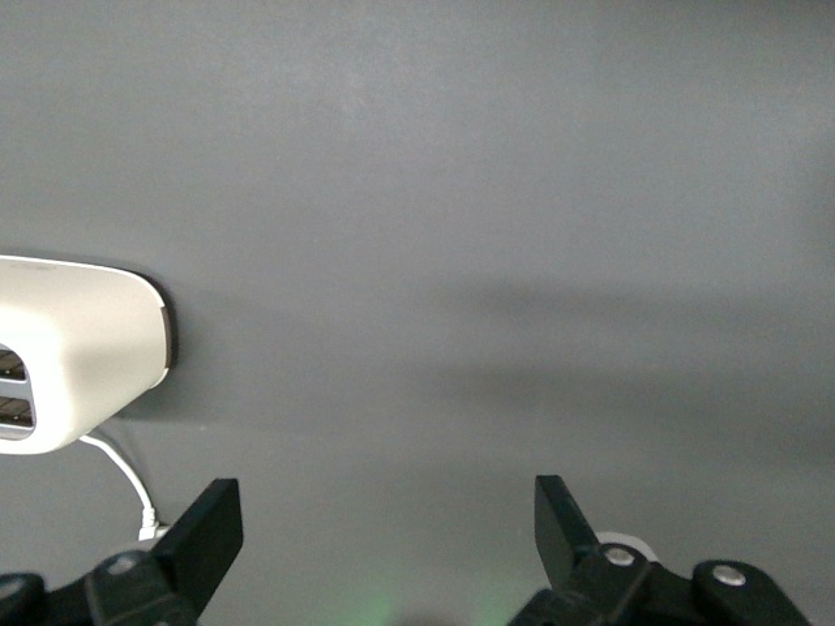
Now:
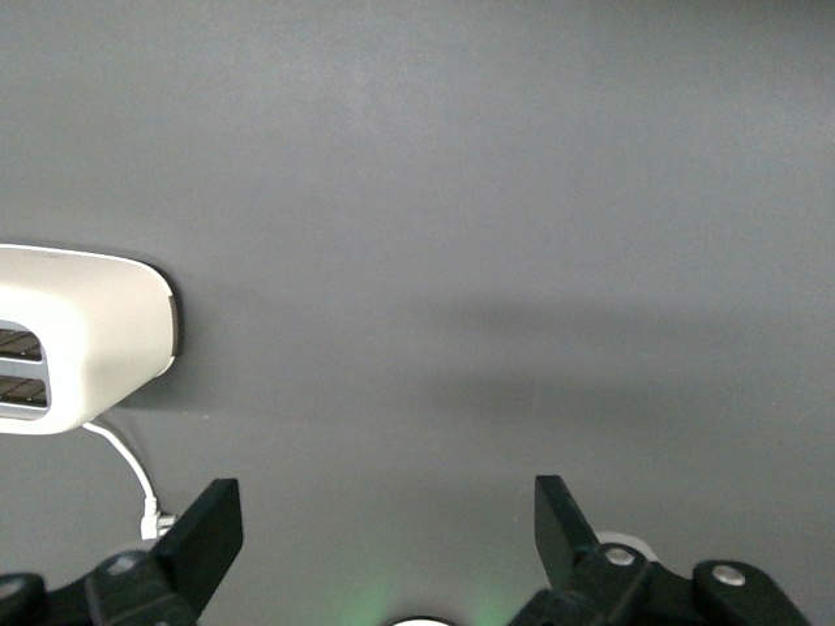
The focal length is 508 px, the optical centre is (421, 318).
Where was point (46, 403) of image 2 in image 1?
[32, 422]
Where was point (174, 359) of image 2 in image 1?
[168, 371]
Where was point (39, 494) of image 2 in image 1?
[36, 505]
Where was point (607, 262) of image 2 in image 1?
[613, 269]
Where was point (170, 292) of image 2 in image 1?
[162, 303]
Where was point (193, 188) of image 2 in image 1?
[184, 195]
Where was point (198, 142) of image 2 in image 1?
[188, 148]
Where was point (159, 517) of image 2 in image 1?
[158, 527]
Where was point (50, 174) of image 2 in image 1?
[37, 182]
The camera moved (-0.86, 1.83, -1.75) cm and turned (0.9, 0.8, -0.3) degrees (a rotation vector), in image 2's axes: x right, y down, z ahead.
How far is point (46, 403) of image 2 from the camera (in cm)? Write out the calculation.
Same point in image 1: (32, 422)
Lens distortion: small
With the camera's turn undone = (32, 422) rotated by (-0.9, -0.8, 0.3) degrees = (19, 429)
Shift in x = 19 − 46 = -27 px
Pixels from centre = 19 − 421 = -402 px
Depth = (focal length × move right − pixels from centre × move ahead) / shift = (508 × (-0.86) − (-402) × (-1.75)) / (-27) = (-436.88 − 703.5) / (-27) = -1140.38 / (-27) = 42.2 cm
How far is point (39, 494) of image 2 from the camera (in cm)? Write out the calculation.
Same point in image 1: (36, 505)
Lens distortion: small
With the camera's turn undone = (36, 505) rotated by (-0.9, -0.8, 0.3) degrees = (21, 514)
Shift in y = 514 − 494 = 20 px
Pixels from centre = 514 − 318 = 196 px
Depth = (focal length × move down − pixels from centre × move ahead) / shift = (508 × 1.83 − 196 × (-1.75)) / 20 = (929.64 − (-343)) / 20 = 1272.64 / 20 = 63.6 cm
